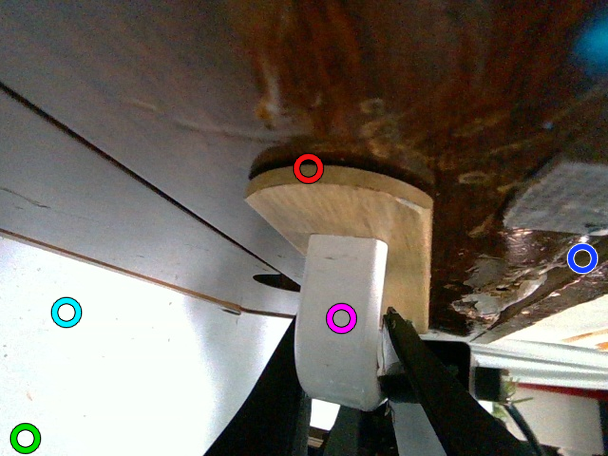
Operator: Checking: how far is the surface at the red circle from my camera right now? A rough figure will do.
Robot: The camera is 58 mm from the surface at the red circle.
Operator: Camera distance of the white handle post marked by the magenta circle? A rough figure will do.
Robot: About 69 mm.
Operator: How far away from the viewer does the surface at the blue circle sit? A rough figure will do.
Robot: Maybe 79 mm.
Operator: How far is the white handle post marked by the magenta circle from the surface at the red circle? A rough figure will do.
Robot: 28 mm
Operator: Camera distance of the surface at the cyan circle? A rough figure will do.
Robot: Its depth is about 187 mm.
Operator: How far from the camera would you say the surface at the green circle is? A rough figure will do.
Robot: 169 mm from the camera.
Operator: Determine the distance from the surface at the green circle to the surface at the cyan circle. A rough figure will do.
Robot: Roughly 56 mm.
